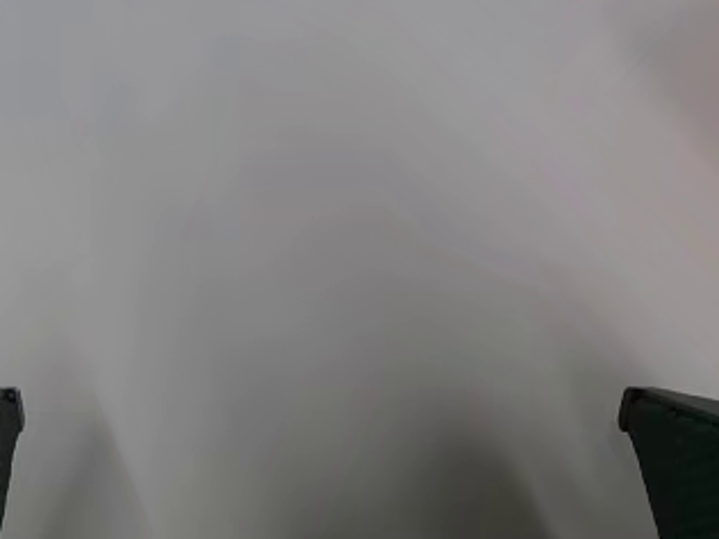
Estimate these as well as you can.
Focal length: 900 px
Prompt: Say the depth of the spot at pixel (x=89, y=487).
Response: About 0.12 m.

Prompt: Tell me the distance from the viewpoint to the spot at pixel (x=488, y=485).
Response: 0.12 m.

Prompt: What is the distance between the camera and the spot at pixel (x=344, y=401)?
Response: Depth: 0.13 m.

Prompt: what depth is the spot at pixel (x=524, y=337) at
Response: Roughly 0.14 m.

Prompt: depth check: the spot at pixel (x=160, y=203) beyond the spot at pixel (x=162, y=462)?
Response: Yep

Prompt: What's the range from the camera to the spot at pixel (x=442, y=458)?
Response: I'd estimate 0.13 m.

